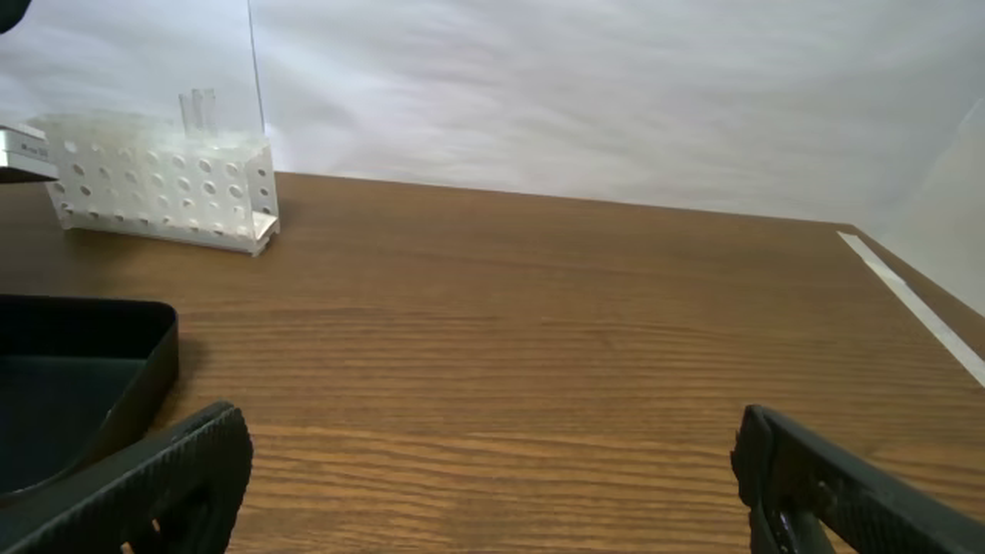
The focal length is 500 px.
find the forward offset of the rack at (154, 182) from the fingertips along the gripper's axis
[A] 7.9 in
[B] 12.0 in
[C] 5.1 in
B
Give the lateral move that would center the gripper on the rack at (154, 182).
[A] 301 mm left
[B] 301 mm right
A
